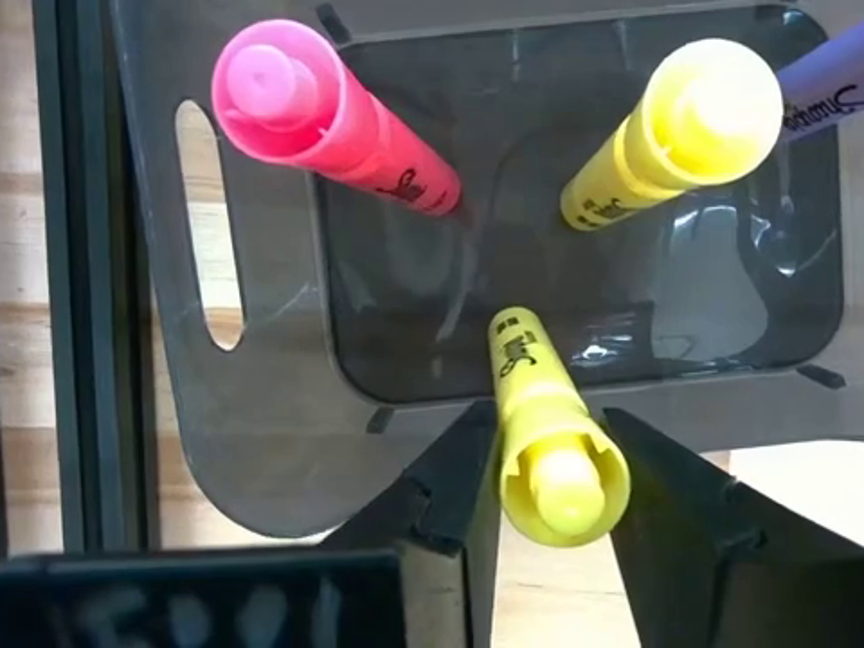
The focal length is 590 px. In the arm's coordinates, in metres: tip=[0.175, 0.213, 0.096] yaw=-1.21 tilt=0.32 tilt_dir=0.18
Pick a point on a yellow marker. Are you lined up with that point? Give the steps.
Yellow marker: pixel (544, 432)
Going straight down, the gripper lands at: (557, 431)
Offset right in the picture ~ -0.006 m
Offset up in the picture ~ 0.004 m
Picture right, in the arm's axes = (cos(yaw), sin(yaw)) = (cos(-1.21), sin(-1.21)) = (0.353, -0.936)
Picture up, in the arm's axes = (-sin(yaw), cos(yaw)) = (0.936, 0.353)
Move = offset right * picture right + offset up * picture up = -0.006 * (0.353, -0.936) + 0.004 * (0.936, 0.353) = (0.002, 0.007) m
Goal = tip + move = (0.175, 0.213) + (0.002, 0.007) = (0.177, 0.220) m
Length of the move = sqrt(0.002**2 + 0.007**2) = 0.007 m
Lined up (within 0.02 m)? 0.007 < 0.02, so yes
